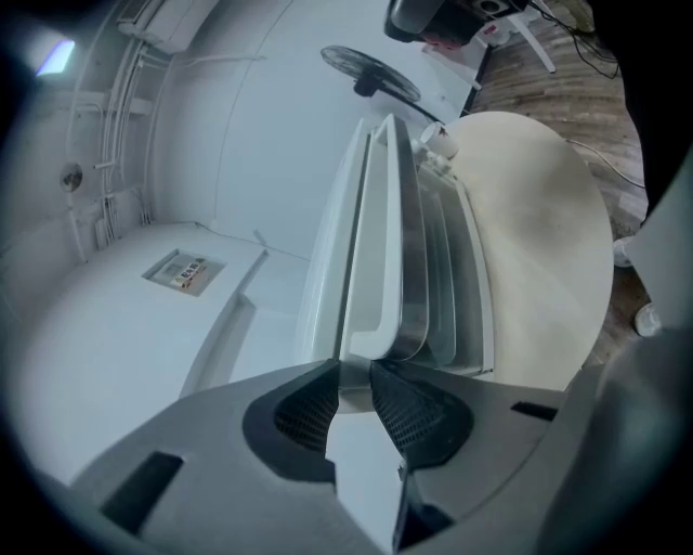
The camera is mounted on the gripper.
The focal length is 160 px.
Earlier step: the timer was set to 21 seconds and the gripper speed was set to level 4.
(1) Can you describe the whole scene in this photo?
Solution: A gripper is up against a white, boxy object with a dark glossy panel, next to a pale table with a rounded edge. Behind it are white walls, a black fan and pipes running along the wall. Part of a wood-look floor with some cables on it is also visible.
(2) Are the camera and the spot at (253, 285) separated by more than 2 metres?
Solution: no
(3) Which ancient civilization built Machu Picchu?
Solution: The Inca
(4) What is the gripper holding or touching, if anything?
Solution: It seems to touch a white, boxy object
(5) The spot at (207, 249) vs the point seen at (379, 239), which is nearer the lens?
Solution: The point seen at (379, 239) sits closer.
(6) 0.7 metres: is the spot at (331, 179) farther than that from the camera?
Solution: yes
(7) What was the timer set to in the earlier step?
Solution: The timer was set to 21 seconds.
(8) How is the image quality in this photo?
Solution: It is a wide fisheye view with dark corners, fairly even light and some softness toward the edges.
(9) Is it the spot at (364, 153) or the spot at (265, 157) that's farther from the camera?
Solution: It would be the spot at (265, 157).
